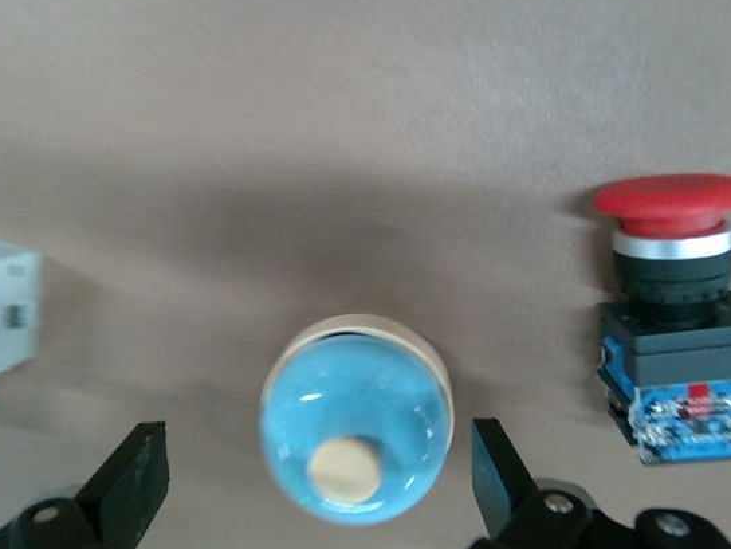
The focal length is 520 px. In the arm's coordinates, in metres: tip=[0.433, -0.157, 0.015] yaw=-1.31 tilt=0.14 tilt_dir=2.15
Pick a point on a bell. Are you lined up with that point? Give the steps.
Bell: at (358, 434)
Going straight down, the gripper lands at: (318, 430)
Error right in the picture ≈ 0.015 m
Error up in the picture ≈ 0.009 m
Picture right, in the arm's axes = (cos(yaw), sin(yaw)) = (cos(-1.31), sin(-1.31)) = (0.258, -0.966)
Picture up, in the arm's axes = (-sin(yaw), cos(yaw)) = (0.966, 0.258)
Move = error right * picture right + error up * picture up = 0.015 * (0.258, -0.966) + 0.009 * (0.966, 0.258) = (0.013, -0.012) m
Target = tip + move = (0.433, -0.157) + (0.013, -0.012) = (0.446, -0.169) m
Length of the move = sqrt(0.013^2 + (-0.012)^2) = 0.018 m
Lined up (within 0.02 m)? 0.018 < 0.02, so yes
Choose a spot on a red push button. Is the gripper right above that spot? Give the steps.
Red push button: at (683, 308)
Going straight down, the gripper lands at: (318, 430)
Error right in the picture ≈ 0.103 m
Error up in the picture ≈ 0.044 m
Picture right, in the arm's axes = (cos(yaw), sin(yaw)) = (cos(-1.31), sin(-1.31)) = (0.258, -0.966)
Picture up, in the arm's axes = (-sin(yaw), cos(yaw)) = (0.966, 0.258)
Move = error right * picture right + error up * picture up = 0.103 * (0.258, -0.966) + 0.044 * (0.966, 0.258) = (0.069, -0.088) m
Target = tip + move = (0.433, -0.157) + (0.069, -0.088) = (0.502, -0.245) m
Length of the move = sqrt(0.069^2 + (-0.088)^2) = 0.112 m
Lined up (within 0.02 m)? 0.112 >= 0.02, so no
